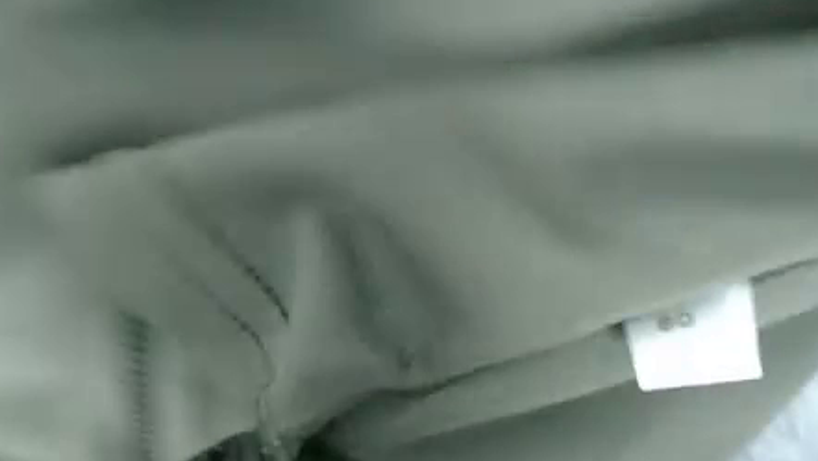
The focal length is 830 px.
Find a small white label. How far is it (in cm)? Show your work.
Location: (702, 341)
Opposite edges: (629, 348), (755, 330)
Size in the image = √((755 - 629)² + (348 - 330)²) = 127 px
True size ≈ 2.1 cm
Depth = focal length · true size / size in the image = 830 · 2.1 / 127 = 13.7 cm
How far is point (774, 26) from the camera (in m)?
0.138
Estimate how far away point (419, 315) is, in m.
0.151
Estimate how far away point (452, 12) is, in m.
0.143
